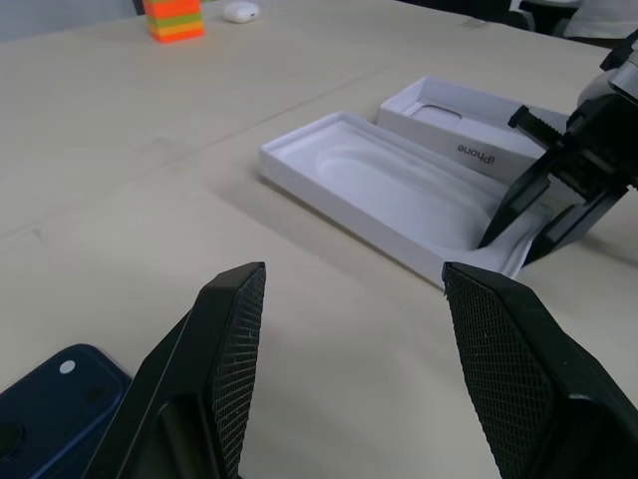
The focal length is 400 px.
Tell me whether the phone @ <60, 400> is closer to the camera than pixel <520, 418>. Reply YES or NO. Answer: NO.
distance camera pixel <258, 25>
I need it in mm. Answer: Maybe 526 mm.
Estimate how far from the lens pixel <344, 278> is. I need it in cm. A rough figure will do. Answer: Roughly 21 cm from the viewpoint.
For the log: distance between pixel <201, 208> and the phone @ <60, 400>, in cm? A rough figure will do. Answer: About 13 cm, straight-line.
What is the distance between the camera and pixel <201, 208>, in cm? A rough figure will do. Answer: It's roughly 25 cm from the lens.
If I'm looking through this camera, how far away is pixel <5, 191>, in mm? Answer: 249 mm, roughly.
